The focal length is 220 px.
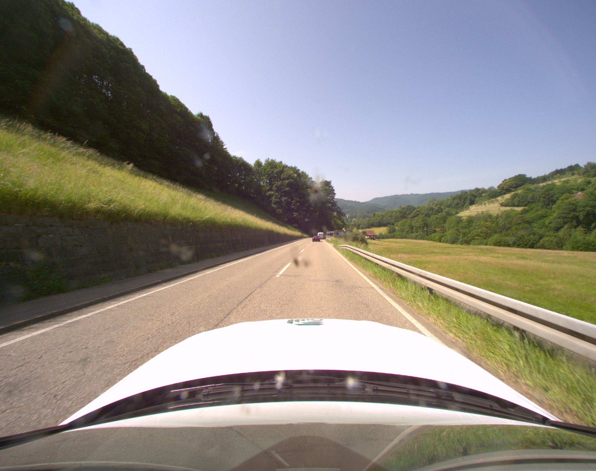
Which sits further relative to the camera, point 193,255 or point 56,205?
point 193,255

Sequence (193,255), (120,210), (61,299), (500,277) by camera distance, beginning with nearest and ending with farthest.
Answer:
(61,299)
(120,210)
(193,255)
(500,277)

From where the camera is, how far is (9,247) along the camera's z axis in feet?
16.5

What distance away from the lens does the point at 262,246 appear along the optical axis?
26.8 metres

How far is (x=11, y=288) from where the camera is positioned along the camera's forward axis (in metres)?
4.93

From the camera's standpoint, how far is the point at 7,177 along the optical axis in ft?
17.7

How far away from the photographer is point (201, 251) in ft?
43.5

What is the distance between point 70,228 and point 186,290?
3.72 meters

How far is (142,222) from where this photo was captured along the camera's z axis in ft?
29.7

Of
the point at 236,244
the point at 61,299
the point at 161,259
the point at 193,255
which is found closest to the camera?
the point at 61,299

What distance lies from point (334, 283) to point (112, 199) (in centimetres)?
834

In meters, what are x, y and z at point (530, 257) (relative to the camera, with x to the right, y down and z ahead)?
(63.19, 6.38, 61.63)

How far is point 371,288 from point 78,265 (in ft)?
27.5

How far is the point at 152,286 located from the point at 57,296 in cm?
202

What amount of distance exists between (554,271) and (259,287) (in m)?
58.0

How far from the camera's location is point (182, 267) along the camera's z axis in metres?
10.5

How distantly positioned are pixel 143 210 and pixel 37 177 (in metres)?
3.29

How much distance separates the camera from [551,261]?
5409cm

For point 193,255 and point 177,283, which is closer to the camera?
point 177,283

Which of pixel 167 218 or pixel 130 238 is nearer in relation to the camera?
pixel 130 238

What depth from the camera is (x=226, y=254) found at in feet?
54.7

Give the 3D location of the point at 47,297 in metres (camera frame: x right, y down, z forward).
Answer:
(-6.14, 1.51, 5.36)

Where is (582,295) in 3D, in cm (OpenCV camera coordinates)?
(3631, 778, 2888)
